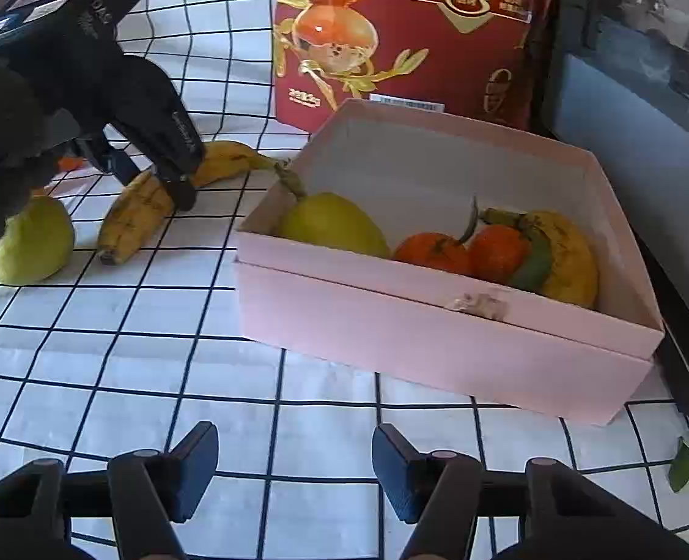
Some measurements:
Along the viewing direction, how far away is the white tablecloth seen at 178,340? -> 8.9 inches
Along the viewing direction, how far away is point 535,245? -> 9.3 inches
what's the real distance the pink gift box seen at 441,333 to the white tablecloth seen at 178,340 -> 5.2 inches
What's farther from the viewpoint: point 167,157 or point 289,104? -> point 289,104
